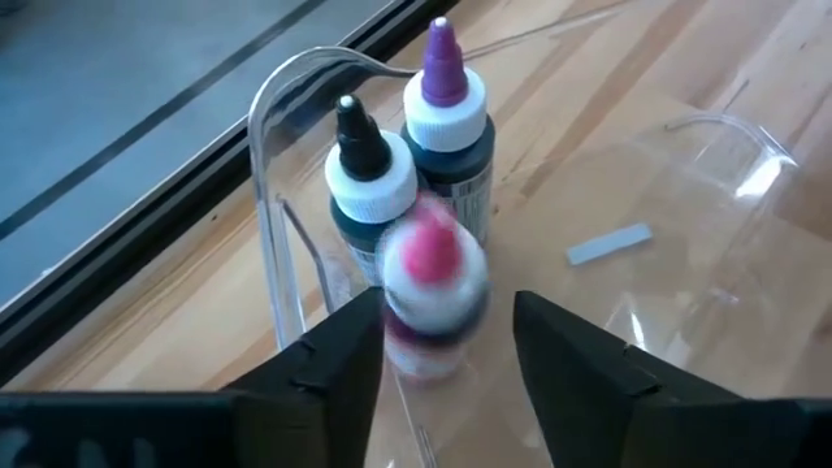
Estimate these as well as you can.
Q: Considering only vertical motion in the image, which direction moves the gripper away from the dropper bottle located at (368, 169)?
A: Down.
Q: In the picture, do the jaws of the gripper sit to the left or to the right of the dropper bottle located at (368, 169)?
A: Right.
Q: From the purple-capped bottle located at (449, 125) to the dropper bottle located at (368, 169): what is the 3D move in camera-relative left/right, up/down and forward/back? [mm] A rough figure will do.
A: Left 22 millimetres; down 14 millimetres; back 9 millimetres.
